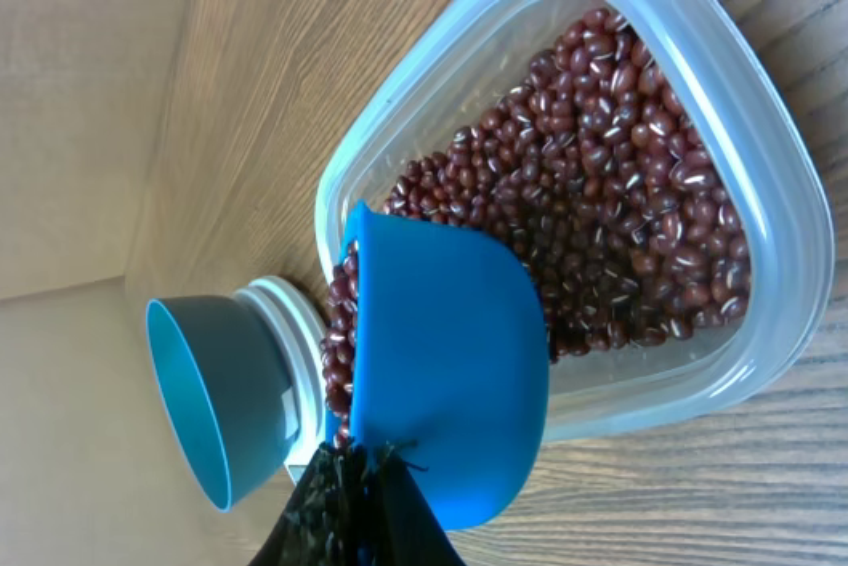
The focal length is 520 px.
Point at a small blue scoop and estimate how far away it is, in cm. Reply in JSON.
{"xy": [449, 393], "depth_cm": 10.2}
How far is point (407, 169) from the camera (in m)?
0.20
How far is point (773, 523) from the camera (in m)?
0.17
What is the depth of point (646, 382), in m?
0.12
